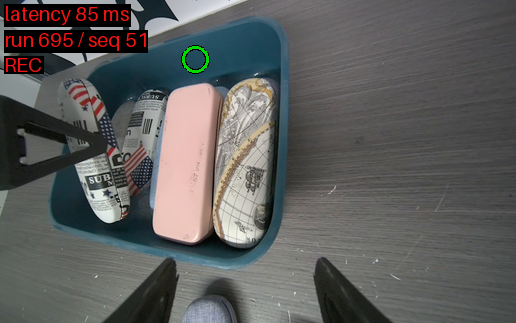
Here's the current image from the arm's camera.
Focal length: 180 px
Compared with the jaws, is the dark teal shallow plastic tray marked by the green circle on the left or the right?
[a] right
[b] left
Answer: b
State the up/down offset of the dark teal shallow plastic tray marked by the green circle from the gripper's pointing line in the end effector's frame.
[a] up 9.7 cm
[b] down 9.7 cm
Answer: a
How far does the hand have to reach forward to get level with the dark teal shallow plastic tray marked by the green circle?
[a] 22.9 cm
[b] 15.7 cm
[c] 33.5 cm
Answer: a
